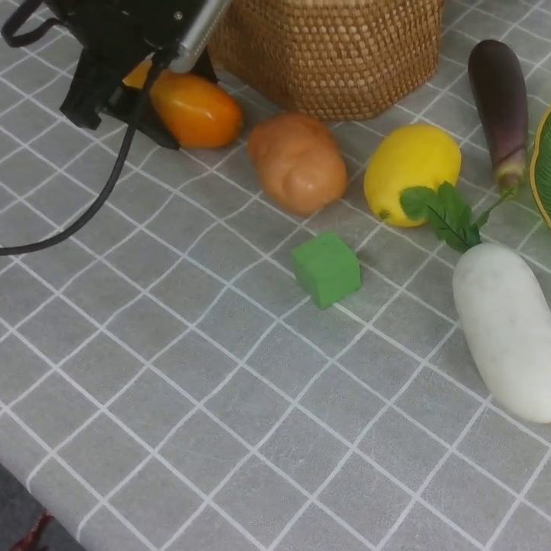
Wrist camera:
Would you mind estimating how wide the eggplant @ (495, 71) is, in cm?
3.8cm
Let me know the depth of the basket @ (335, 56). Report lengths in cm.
53.9cm
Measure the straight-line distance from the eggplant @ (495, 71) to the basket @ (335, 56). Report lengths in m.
0.139m
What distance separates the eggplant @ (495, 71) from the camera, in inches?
22.9in
